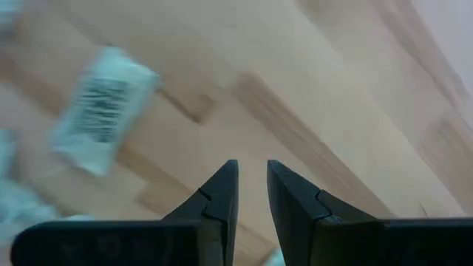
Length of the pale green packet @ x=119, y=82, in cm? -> The real-world length of the pale green packet @ x=119, y=82 comes to approximately 6.3cm.
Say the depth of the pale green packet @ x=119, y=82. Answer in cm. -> The z-distance from the camera to the pale green packet @ x=119, y=82 is 12.2cm.
